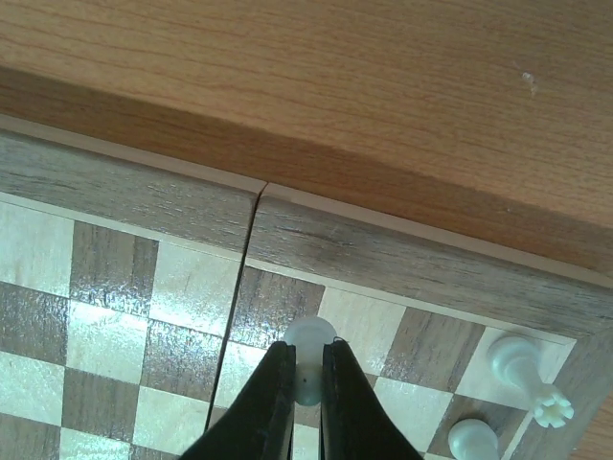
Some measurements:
the white pawn at (311, 340) camera range (cm): 9.7
the surface at (22, 421) camera distance (cm): 15.4
camera-to-surface at (416, 22) distance (cm): 12.7
